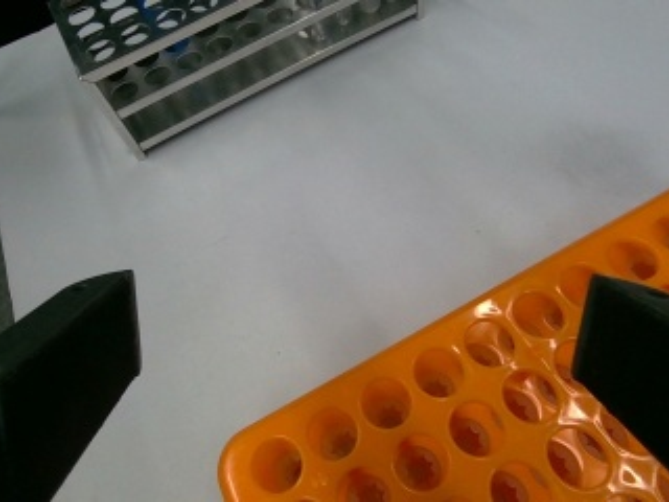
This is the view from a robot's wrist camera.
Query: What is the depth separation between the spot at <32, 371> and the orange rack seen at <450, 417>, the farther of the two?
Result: 103 millimeters.
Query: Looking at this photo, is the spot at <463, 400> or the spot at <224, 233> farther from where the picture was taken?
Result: The spot at <224, 233>.
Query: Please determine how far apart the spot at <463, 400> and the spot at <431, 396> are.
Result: 13 millimeters.
